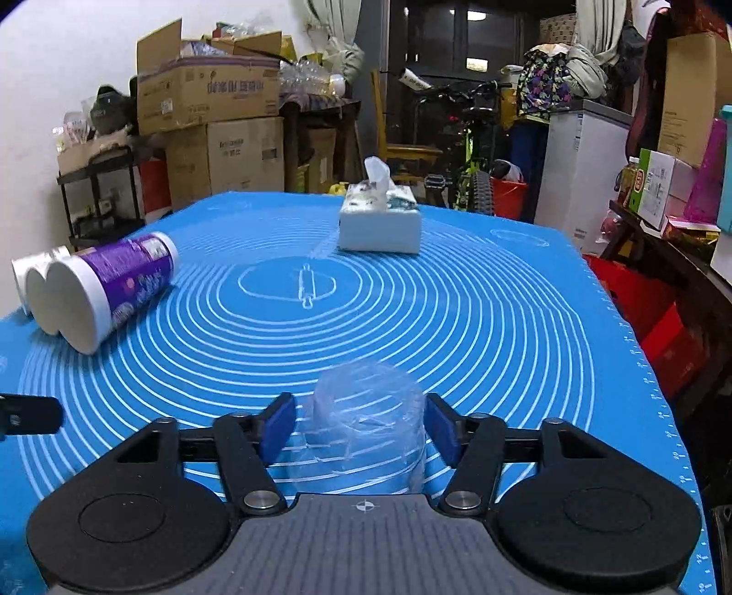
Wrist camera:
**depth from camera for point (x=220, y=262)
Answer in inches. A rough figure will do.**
approximately 14 inches

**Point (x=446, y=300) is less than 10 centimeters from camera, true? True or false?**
false

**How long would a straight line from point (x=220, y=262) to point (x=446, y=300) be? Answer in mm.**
approximately 245 millimeters

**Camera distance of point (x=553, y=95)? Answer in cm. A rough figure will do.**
approximately 143 centimeters

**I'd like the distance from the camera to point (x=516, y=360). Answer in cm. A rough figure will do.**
approximately 23 centimeters

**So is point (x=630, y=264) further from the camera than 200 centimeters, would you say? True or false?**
false

